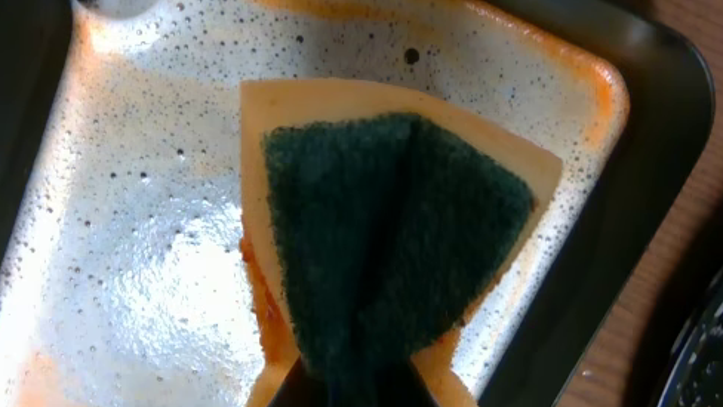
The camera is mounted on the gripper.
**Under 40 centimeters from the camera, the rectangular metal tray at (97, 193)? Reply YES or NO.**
YES

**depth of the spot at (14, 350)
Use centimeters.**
17.0 centimeters

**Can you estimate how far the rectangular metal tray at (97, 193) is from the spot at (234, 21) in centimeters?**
7.4 centimeters

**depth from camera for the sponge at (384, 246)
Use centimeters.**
8.2 centimeters

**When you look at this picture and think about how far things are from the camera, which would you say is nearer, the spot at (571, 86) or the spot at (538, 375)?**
The spot at (571, 86)

